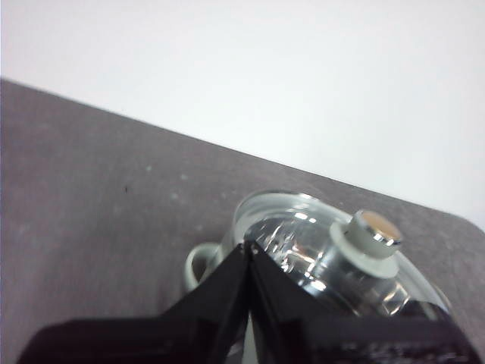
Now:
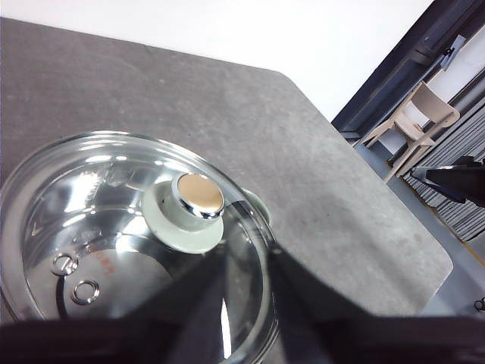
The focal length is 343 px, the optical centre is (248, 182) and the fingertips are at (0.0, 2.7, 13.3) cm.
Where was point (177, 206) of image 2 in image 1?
[361, 230]
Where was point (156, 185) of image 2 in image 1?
[341, 224]
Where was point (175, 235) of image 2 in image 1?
[359, 256]
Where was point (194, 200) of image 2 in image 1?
[376, 228]
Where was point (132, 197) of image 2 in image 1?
[318, 252]
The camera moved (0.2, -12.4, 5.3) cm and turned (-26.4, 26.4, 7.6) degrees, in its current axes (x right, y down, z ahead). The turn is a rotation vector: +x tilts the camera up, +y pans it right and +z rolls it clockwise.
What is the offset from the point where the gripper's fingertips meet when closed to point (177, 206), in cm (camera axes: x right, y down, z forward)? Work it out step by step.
Same point in image 1: (361, 230)
Lens distortion: small
With the camera's turn undone = (361, 230) rotated by (26.4, -26.4, -7.6) degrees = (192, 62)
Shift in y = 62 - 206 = -144 px
Pixels from centre = 62 - 182 = -120 px
Depth = (focal length * move down - pixels from centre * move ahead) / shift = (343 * (-12.4) - (-120) * 5.3) / (-144) = (-4253.2 - (-636)) / (-144) = -3617.2 / (-144) = 25.1 cm
Right of the camera = (x - centre x) * depth / focal length = (177 - 248) * 25.1 / 343 = -5.2 cm
Down from the camera = (y - centre y) * depth / focal length = (206 - 182) * 25.1 / 343 = 1.8 cm
Offset = (right, down, depth) - fingertips = (-5.2, 1.8, 25.1) - (0.0, 2.7, 13.3) = (-5.2, -0.9, 11.8) cm
Between the fingers? no
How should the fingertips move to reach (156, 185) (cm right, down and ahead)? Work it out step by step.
Same point in image 1: (341, 224)
Lens distortion: small
With the camera's turn undone = (341, 224) rotated by (26.4, -26.4, -7.6) degrees = (172, 57)
Shift in y = 57 - 185 = -128 px
Pixels from centre = 57 - 182 = -125 px
Depth = (focal length * move down - pixels from centre * move ahead) / shift = (343 * (-12.4) - (-125) * 5.3) / (-128) = (-4253.2 - (-662.5)) / (-128) = -3590.7 / (-128) = 28.1 cm
Right of the camera = (x - centre x) * depth / focal length = (156 - 248) * 28.1 / 343 = -7.5 cm
Down from the camera = (y - centre y) * depth / focal length = (185 - 182) * 28.1 / 343 = 0.2 cm
Offset = (right, down, depth) - fingertips = (-7.5, 0.2, 28.1) - (0.0, 2.7, 13.3) = (-7.5, -2.5, 14.8) cm
Between the fingers? no
